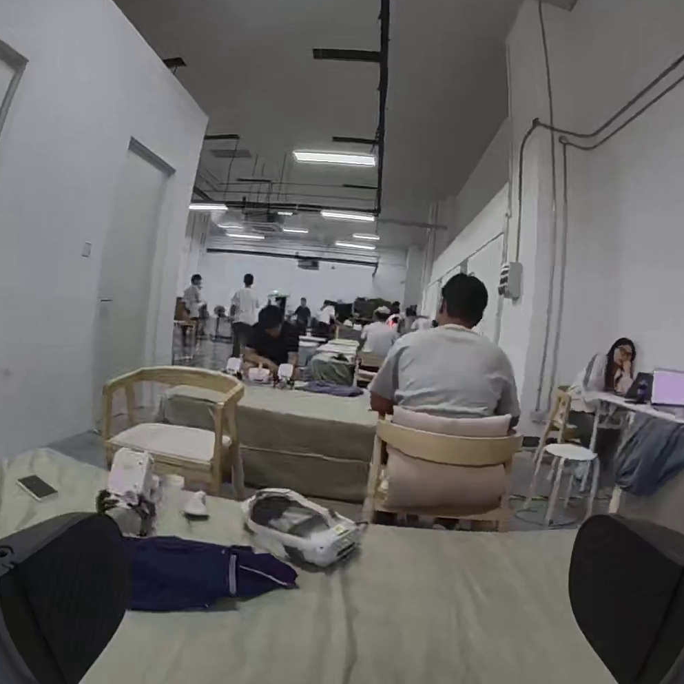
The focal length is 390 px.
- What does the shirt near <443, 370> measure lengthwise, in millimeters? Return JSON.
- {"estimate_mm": 491}
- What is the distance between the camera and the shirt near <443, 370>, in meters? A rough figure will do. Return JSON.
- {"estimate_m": 1.34}
